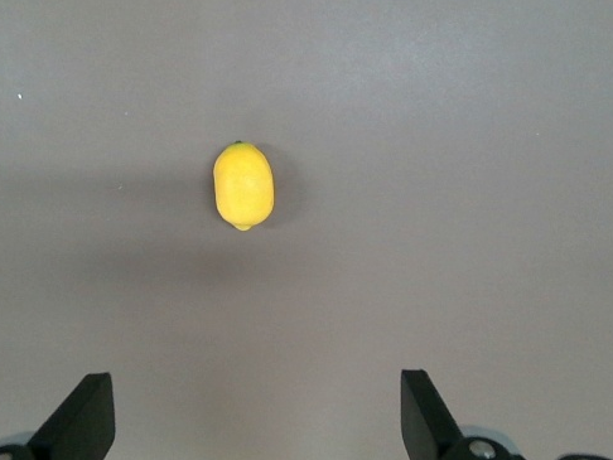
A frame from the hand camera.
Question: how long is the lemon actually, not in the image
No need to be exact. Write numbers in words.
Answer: nine centimetres

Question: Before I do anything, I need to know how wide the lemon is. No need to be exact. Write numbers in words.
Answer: six centimetres

